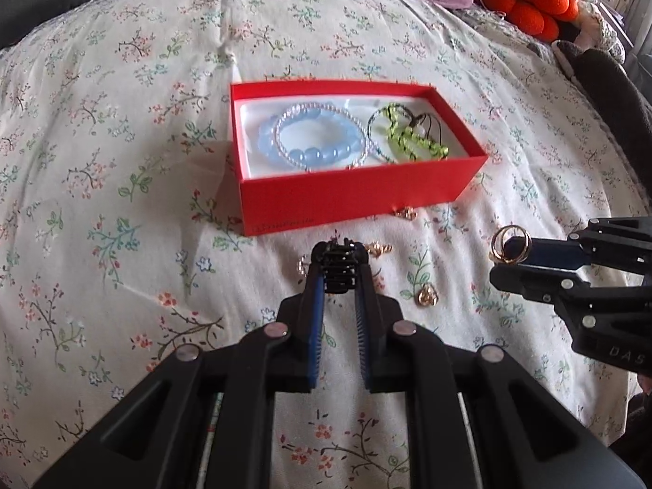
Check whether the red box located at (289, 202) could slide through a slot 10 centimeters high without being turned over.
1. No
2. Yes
2

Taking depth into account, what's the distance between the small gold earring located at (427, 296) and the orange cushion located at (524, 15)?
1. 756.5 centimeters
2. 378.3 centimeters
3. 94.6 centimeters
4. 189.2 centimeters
3

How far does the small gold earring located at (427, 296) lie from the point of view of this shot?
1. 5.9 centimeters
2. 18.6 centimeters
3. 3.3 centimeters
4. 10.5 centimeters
2

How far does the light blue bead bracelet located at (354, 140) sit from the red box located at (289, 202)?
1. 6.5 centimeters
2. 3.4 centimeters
1

